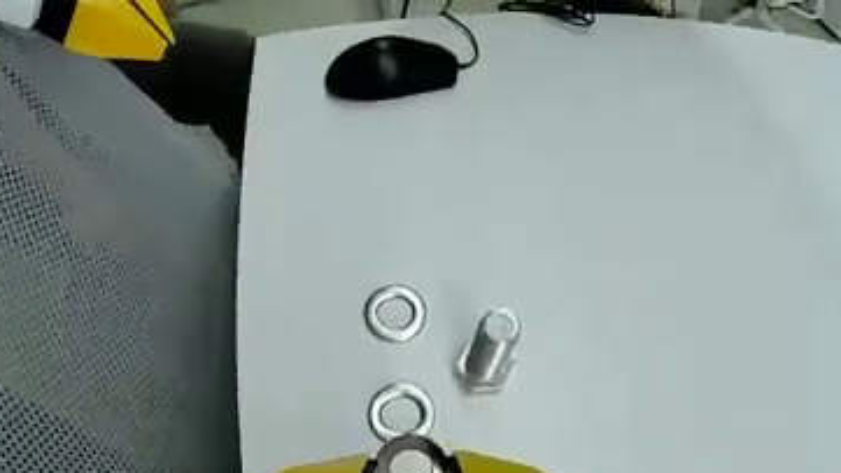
(1) depth from camera for the black mouse
Give it in cm.
Solution: Maybe 38.4 centimeters.
(2) Between the white table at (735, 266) and the short threaded stud, which is at greater depth?
Solution: The white table, it's more distant.
(3) How long is the black mouse from one end to the other? Give it in cm.
Solution: Roughly 10.6 centimeters.
